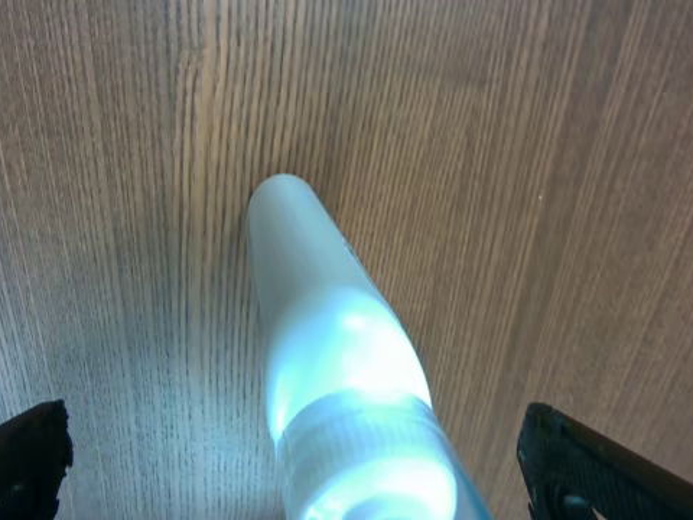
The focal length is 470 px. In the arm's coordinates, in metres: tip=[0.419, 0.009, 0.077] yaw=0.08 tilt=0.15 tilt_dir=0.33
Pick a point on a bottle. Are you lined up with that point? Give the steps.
Bottle: at (368, 464)
Spot straight below the gripper: (258, 251)
Error right in the picture ≈ 0.008 m
Error up in the picture ≈ 0.014 m, after correcting for the viewing angle (in raw pixels, the point is below the landing spot)
Picture right, in the arm's axes = (cos(yaw), sin(yaw)) = (cos(0.08), sin(0.08)) = (0.997, 0.080)
Picture up, in the arm's axes = (-sin(yaw), cos(yaw)) = (-0.080, 0.997)
Move = error right · picture right + error up · picture up = 0.008 · (0.997, 0.080) + 0.014 · (-0.080, 0.997) = (0.007, 0.015) m
New position = tip + move = (0.419, 0.009) + (0.007, 0.015) = (0.426, 0.024) m
Length of the move = √(0.007² + 0.015²) = 0.017 m
Lined up (within 0.02 m)? 0.017 < 0.02, so yes
